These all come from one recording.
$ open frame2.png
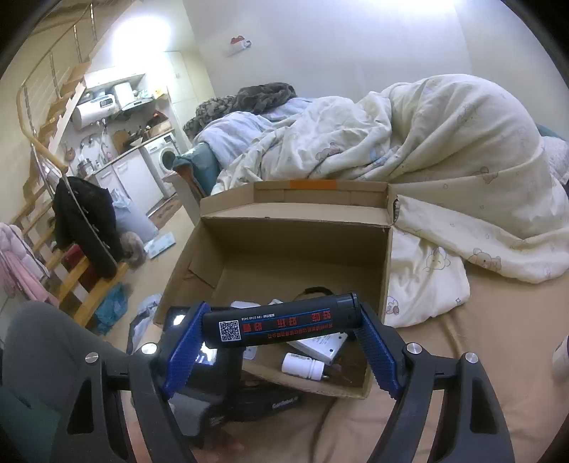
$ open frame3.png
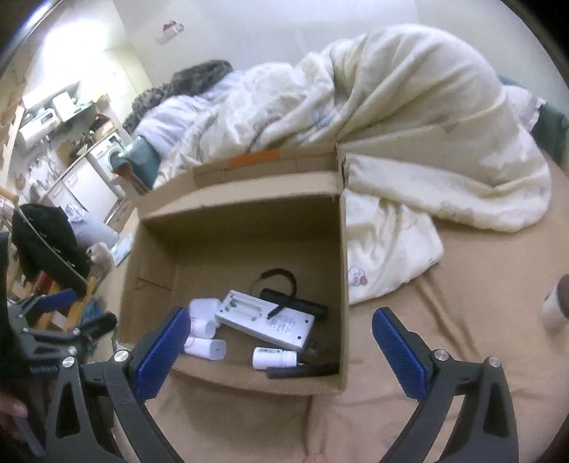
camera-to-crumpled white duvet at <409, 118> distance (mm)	281
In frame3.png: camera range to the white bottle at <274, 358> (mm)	217
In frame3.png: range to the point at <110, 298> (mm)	1130
